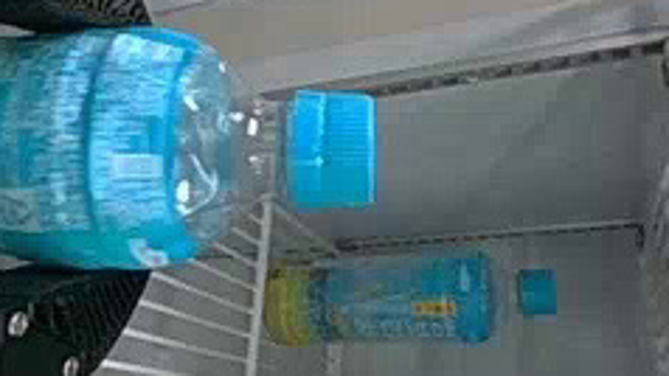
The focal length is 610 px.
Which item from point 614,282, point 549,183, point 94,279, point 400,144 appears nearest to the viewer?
point 94,279

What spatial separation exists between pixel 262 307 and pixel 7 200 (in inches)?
12.54

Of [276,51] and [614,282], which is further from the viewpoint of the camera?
[614,282]

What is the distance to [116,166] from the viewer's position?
142 millimetres

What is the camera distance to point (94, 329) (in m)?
0.154

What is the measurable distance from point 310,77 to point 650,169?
0.842 feet

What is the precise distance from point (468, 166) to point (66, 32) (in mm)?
313

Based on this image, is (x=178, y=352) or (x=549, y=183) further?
(x=549, y=183)

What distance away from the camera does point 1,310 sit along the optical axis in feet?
0.405

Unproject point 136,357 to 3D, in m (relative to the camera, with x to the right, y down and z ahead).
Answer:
(-0.105, 0.090, 0.335)

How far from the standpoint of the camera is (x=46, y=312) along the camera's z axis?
0.136 m

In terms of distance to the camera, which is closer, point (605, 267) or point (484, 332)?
point (484, 332)

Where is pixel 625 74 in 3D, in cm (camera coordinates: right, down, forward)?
(14.9, -5.9, 30.5)

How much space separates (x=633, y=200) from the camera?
471mm

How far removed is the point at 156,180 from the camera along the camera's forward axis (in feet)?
0.478

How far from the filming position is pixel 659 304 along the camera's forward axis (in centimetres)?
45.4

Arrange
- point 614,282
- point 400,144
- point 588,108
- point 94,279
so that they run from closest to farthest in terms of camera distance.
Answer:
1. point 94,279
2. point 588,108
3. point 400,144
4. point 614,282

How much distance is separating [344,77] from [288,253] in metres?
0.289

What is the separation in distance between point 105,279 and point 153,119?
4.4cm

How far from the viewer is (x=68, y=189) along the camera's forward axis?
14.1 centimetres

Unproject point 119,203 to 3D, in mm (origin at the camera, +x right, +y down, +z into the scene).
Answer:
(-50, 3, 143)

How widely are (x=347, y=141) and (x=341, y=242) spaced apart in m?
0.433

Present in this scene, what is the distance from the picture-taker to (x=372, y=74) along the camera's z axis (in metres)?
0.319
